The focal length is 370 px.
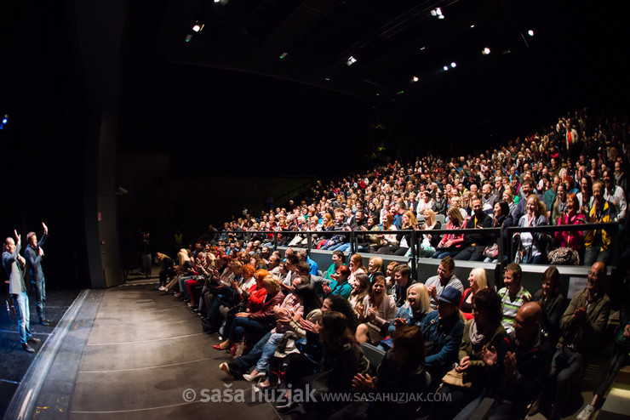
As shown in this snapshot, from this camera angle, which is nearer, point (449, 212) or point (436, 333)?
point (436, 333)

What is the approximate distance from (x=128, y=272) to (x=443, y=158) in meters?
13.9

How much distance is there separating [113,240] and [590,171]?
1221 centimetres

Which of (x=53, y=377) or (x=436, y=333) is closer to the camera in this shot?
(x=436, y=333)

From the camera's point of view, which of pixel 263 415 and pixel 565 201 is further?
pixel 565 201

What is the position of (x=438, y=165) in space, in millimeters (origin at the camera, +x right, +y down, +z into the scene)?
(4677, -1699, 13898)

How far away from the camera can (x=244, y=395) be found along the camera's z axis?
3.82m

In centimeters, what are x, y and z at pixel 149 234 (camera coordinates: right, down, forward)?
(-756, 111, 1669)

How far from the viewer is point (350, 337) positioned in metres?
3.00

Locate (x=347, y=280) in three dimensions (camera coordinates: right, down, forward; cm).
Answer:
(44, 95, 488)

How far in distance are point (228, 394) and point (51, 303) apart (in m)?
6.45

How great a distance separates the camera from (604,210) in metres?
4.32

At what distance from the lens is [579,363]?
7.84ft

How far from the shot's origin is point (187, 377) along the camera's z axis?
14.4ft

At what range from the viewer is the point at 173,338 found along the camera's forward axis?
5914mm

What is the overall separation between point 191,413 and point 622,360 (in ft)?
11.5

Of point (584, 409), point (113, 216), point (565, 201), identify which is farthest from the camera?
point (113, 216)

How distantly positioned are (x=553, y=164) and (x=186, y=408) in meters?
9.36

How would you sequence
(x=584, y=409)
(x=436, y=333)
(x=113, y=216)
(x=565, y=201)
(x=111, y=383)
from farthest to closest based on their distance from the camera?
(x=113, y=216) > (x=565, y=201) > (x=111, y=383) > (x=436, y=333) > (x=584, y=409)

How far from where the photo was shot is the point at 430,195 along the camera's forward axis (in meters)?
9.14

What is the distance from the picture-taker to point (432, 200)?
349 inches

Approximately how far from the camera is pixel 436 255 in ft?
16.1

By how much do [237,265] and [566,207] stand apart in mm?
5025
